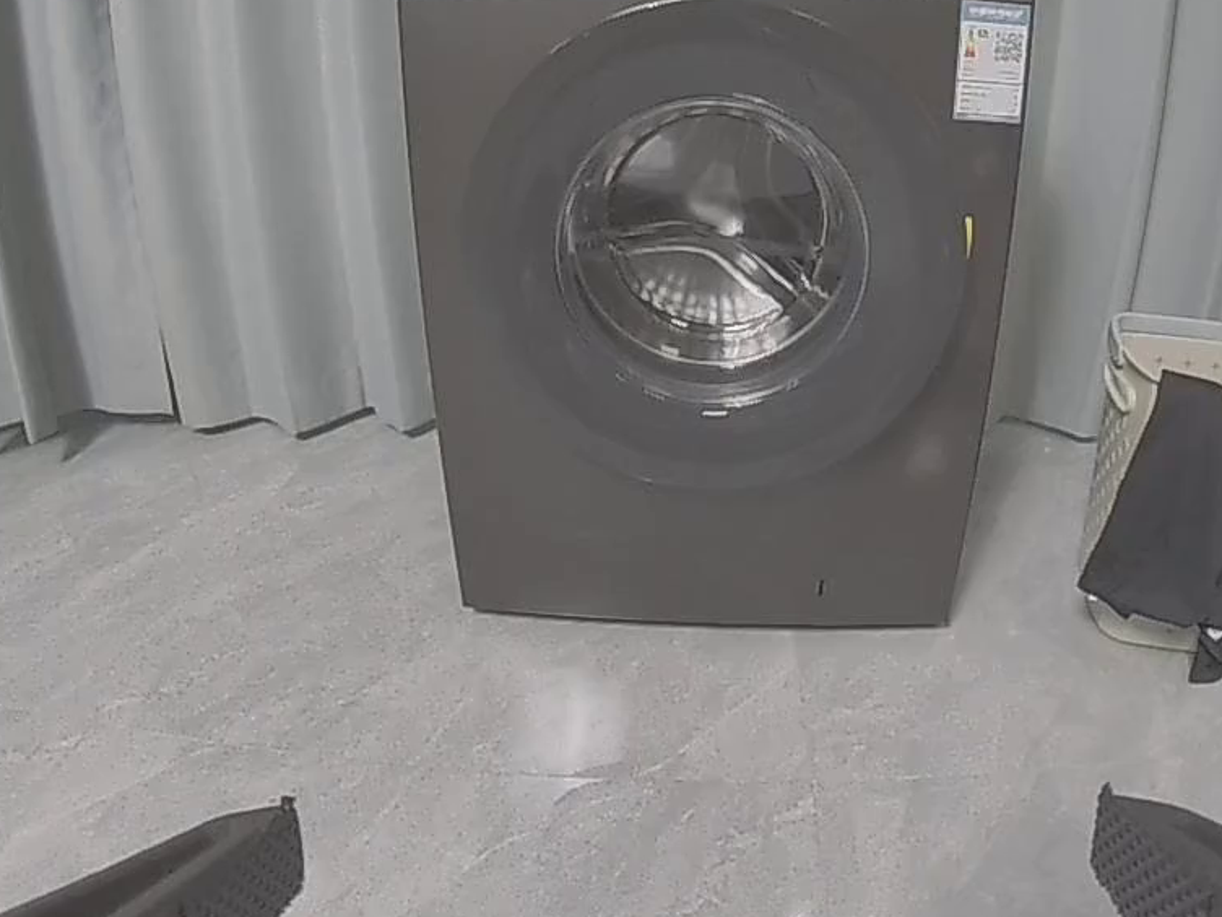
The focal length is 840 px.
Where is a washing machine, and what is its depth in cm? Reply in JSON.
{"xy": [719, 93], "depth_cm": 71.9}
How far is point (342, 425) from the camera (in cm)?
150.0
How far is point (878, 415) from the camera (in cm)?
80.8
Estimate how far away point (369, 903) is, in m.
0.638
